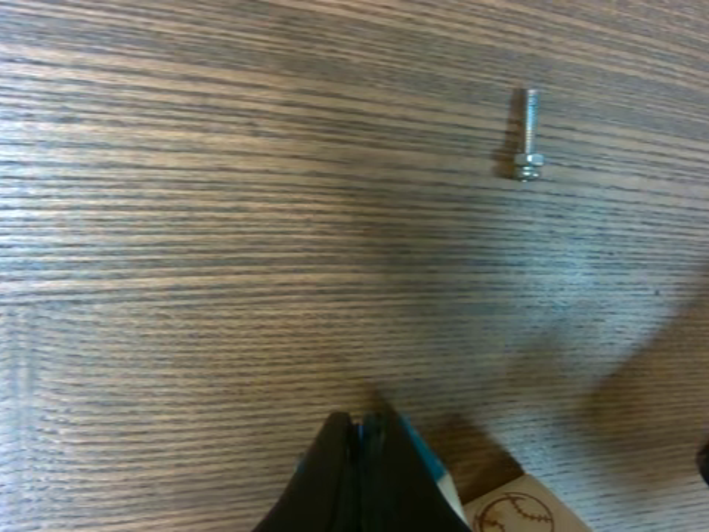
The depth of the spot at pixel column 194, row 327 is 0.11 metres.
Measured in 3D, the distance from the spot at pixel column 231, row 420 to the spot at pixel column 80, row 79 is 0.08 metres.
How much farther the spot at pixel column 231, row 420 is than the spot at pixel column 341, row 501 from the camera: 0.05 metres.
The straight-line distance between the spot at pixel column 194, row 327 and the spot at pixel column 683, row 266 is 0.15 metres.
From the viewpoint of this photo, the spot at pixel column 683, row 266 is 0.15 metres away.
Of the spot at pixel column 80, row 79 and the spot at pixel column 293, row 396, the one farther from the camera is the spot at pixel column 293, row 396.
